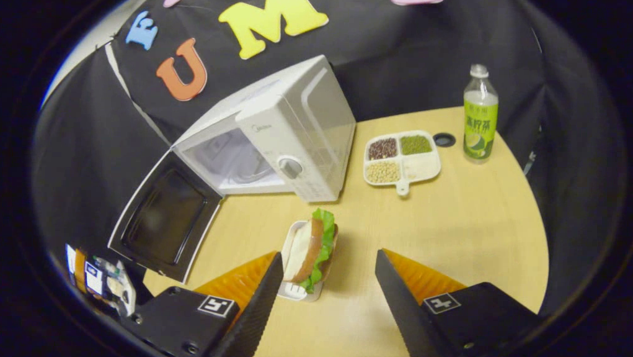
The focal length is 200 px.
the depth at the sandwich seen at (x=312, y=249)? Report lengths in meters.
around 0.213 m
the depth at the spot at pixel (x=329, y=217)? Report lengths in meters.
around 0.232 m
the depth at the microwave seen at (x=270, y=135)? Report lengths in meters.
around 0.273 m
